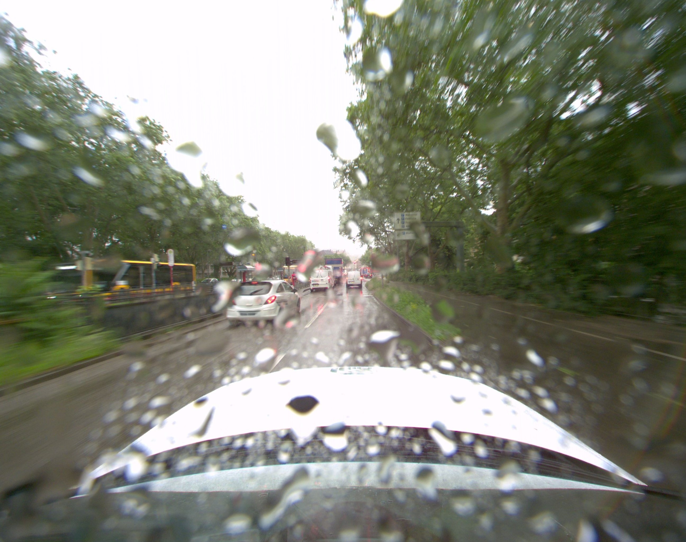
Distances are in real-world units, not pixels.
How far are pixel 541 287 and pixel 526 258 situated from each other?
126cm

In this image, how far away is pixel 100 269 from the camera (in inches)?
726

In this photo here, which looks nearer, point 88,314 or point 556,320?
point 88,314

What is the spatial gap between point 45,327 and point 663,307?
43.9 ft

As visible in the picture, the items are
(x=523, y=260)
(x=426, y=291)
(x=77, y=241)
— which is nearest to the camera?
(x=523, y=260)

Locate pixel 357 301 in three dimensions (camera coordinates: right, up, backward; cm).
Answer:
(104, -333, -2687)

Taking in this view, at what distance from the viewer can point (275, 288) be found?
335 inches

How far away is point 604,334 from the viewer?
17.6 ft

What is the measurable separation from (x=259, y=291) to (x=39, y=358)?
447 cm

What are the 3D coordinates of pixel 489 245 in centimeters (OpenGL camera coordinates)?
(607, 101, -1097)

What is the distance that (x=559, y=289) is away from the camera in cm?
869

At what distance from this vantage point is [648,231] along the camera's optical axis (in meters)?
5.19

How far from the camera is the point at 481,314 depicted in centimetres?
842

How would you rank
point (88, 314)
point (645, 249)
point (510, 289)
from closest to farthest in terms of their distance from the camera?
1. point (88, 314)
2. point (645, 249)
3. point (510, 289)

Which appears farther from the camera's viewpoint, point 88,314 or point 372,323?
point 372,323

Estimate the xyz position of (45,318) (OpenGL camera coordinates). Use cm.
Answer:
(-616, -98, -523)

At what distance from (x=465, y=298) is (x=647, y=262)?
695cm

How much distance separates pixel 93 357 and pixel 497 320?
9.35 meters

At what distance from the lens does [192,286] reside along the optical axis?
85.5ft

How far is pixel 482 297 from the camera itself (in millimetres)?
12164

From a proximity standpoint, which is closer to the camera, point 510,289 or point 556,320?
point 556,320

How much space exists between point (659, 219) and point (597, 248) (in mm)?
3057

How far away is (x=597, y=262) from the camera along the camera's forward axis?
7.21 metres
